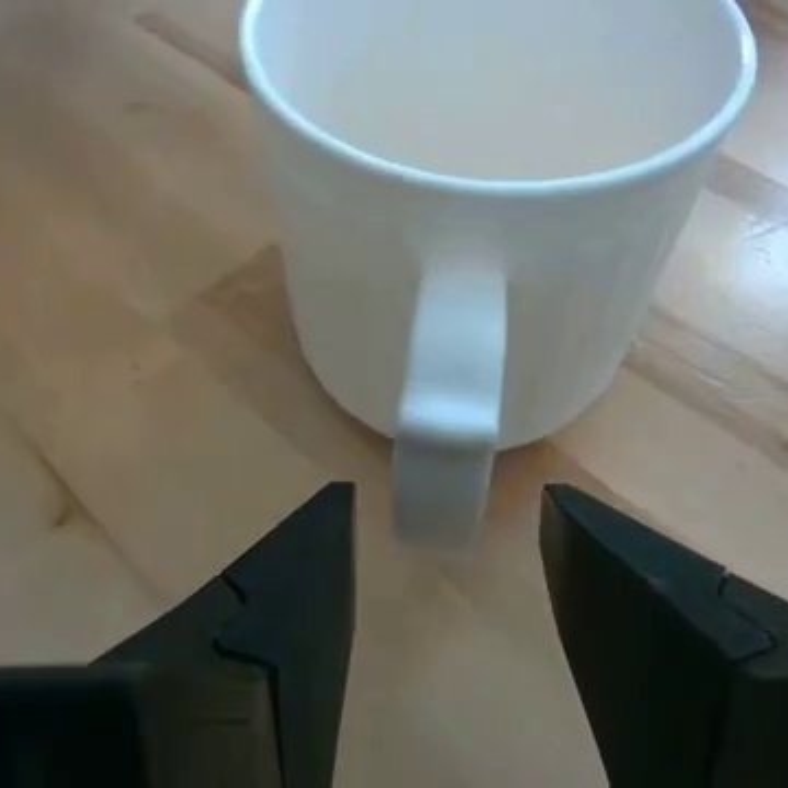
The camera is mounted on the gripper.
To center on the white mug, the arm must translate right.
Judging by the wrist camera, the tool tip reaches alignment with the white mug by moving up.
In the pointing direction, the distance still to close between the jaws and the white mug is 84 millimetres.
